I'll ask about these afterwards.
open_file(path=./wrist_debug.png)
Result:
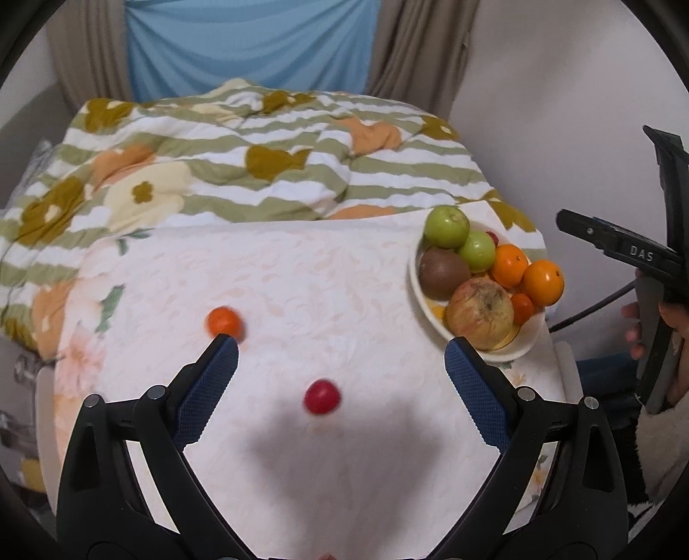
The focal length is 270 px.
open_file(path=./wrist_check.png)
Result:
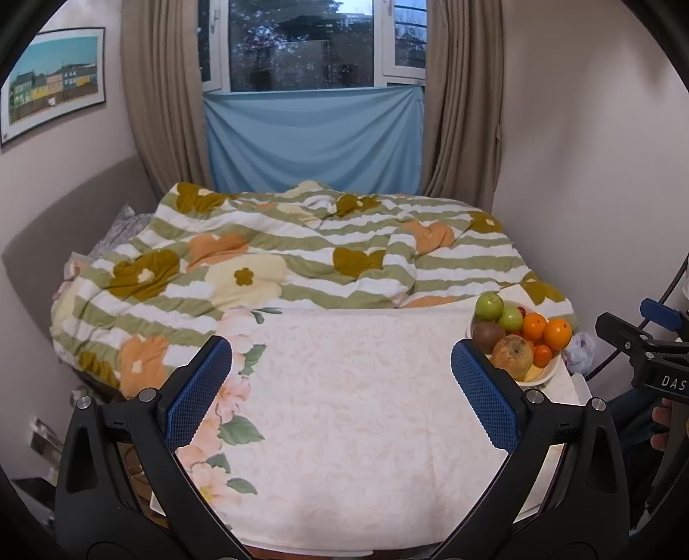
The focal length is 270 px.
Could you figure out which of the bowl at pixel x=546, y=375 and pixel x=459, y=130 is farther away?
pixel x=459, y=130
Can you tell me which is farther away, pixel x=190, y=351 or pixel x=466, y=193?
pixel x=466, y=193
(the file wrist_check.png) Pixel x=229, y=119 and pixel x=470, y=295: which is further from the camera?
pixel x=229, y=119
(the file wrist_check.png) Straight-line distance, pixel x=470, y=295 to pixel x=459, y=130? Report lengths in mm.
1005 mm
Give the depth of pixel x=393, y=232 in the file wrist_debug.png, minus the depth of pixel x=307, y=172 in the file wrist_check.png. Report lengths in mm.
-1200 mm
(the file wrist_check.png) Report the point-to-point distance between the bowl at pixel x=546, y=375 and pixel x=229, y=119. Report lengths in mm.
1775 mm
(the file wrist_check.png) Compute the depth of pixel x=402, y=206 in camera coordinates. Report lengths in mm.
1263 mm
